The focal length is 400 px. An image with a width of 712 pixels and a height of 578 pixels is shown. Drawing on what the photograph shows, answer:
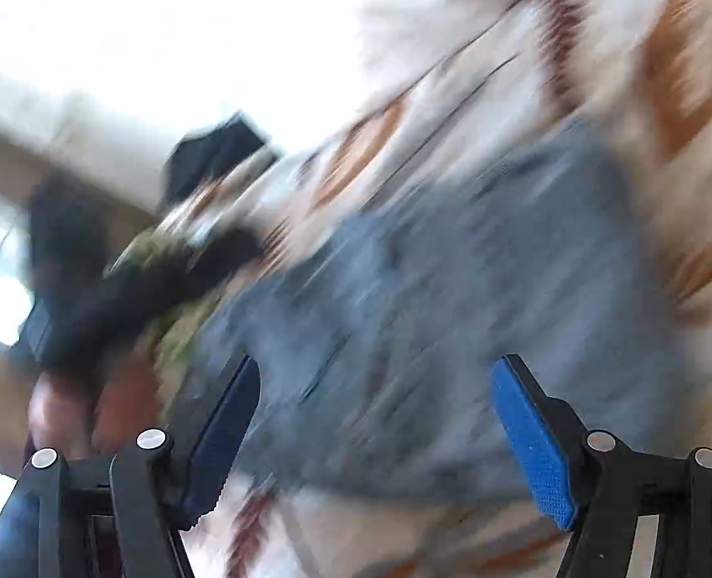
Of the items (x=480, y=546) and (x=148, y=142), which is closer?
(x=480, y=546)

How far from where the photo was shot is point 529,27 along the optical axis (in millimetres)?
279

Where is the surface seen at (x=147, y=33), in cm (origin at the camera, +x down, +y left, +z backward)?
(-59.8, 51.1, -72.0)

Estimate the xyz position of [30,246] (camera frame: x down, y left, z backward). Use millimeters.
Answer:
(-19, 190, -175)

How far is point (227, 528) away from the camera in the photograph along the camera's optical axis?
336mm

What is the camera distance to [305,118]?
46.1 centimetres

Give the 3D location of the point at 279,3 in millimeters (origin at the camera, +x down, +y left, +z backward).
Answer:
(-348, 98, -395)

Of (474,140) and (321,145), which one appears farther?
(321,145)

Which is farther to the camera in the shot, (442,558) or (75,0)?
(75,0)

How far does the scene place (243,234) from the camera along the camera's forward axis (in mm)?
225

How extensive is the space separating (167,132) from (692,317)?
121.5 centimetres

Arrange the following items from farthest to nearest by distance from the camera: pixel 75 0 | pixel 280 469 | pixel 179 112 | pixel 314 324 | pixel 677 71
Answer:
1. pixel 179 112
2. pixel 75 0
3. pixel 314 324
4. pixel 280 469
5. pixel 677 71

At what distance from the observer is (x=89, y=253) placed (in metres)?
0.220

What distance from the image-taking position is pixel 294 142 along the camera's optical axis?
50.5 cm

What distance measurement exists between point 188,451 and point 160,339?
1.710 feet

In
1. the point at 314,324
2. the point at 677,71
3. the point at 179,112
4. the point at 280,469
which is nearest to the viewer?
the point at 677,71

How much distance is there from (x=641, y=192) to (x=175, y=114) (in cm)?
110.7

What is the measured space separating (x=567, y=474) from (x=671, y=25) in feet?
0.925

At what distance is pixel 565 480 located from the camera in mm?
66

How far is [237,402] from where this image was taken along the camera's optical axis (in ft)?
0.323

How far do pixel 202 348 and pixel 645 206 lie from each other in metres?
0.431

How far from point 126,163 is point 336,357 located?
121.6 cm

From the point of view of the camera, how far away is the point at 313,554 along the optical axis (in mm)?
244
